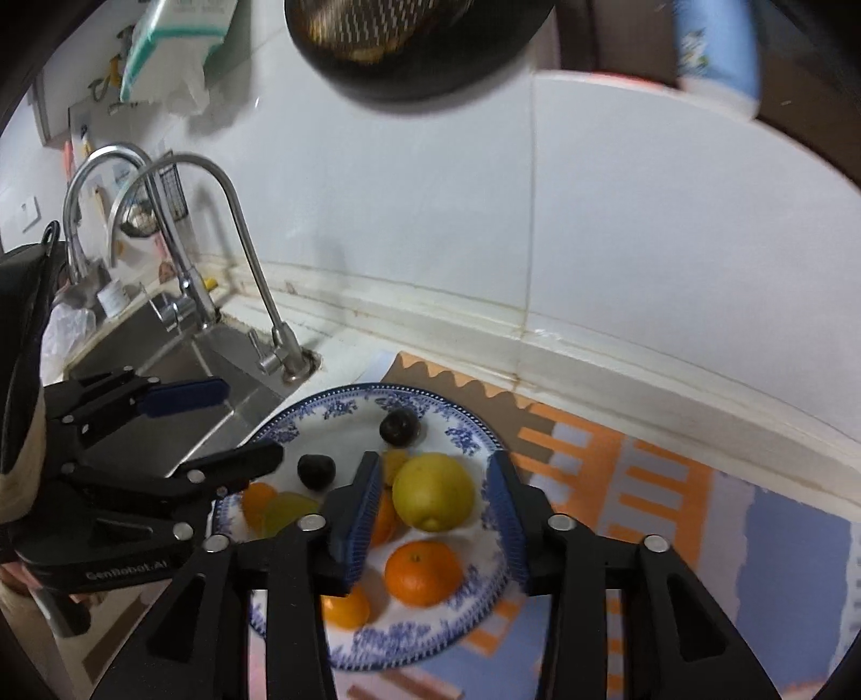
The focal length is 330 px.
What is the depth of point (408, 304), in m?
0.313
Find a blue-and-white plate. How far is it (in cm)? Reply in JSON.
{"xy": [336, 424], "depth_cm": 25.6}
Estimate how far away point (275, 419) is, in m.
0.254
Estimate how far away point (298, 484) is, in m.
0.219
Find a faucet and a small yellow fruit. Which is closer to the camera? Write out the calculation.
Faucet: at (285, 353), depth ≈ 31.6 cm
Small yellow fruit: at (431, 492), depth ≈ 16.7 cm
Comparison: 16.7 < 31.6
Closer: small yellow fruit
